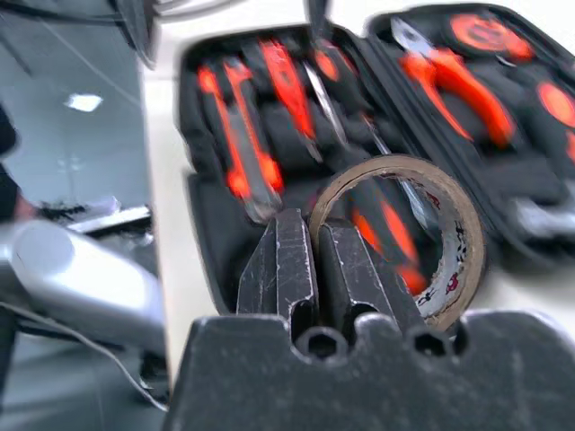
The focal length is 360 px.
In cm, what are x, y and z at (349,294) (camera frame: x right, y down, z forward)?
(1.1, 1.4, 6.1)

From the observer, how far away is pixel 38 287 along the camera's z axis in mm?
327

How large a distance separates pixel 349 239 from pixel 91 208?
1221 mm

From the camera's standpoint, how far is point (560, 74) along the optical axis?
0.843 feet

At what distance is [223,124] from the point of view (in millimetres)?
238

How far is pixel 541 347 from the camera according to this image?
4.7 cm

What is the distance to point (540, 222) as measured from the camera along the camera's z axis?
0.191m

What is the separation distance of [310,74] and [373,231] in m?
0.141

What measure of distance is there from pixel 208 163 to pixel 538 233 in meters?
0.186

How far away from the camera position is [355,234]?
0.257ft

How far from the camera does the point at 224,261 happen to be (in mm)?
180

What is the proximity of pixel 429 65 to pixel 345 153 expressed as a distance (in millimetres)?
107

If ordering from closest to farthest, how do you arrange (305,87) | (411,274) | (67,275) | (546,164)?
(411,274) < (546,164) < (305,87) < (67,275)

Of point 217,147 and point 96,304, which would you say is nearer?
point 217,147

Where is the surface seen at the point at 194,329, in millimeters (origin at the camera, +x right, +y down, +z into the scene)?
(-13, 17, 52)

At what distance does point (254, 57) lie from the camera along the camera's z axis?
0.904ft

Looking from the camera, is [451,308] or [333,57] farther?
[333,57]

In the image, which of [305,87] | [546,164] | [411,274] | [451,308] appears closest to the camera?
[451,308]

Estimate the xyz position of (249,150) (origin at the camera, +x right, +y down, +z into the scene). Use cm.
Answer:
(-2.1, -3.9, 22.5)

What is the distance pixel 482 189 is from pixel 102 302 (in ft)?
1.180

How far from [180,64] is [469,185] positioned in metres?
0.214

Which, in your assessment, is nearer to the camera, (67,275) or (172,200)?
(172,200)

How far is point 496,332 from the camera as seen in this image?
49mm
